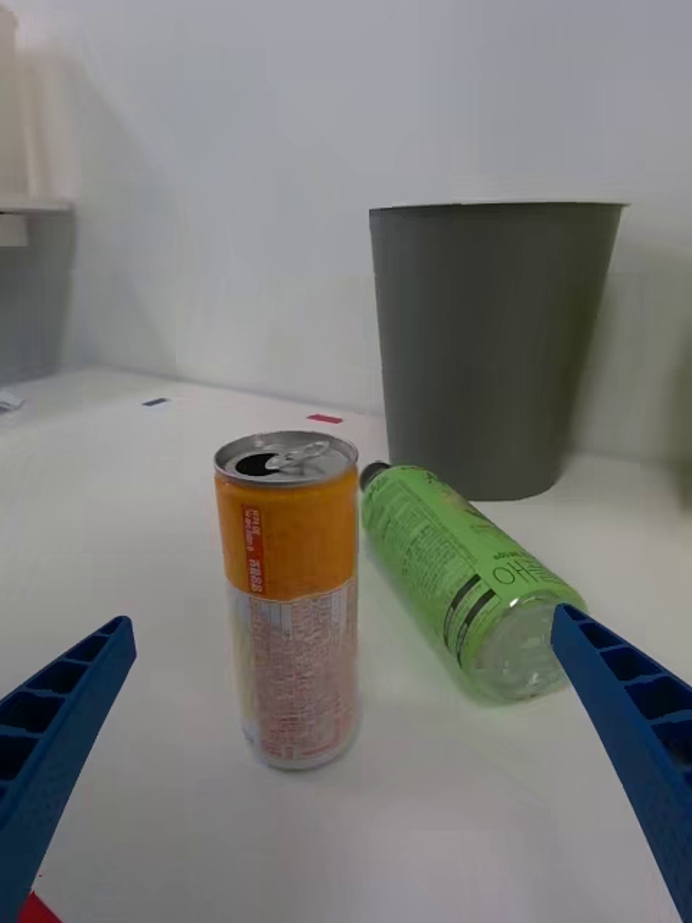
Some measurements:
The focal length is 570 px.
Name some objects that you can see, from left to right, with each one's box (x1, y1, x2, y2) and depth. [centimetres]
- orange beverage can: [215, 431, 359, 769], 18.5 cm
- green plastic bottle: [360, 463, 585, 701], 25.1 cm
- gray trash bin: [371, 202, 623, 499], 40.7 cm

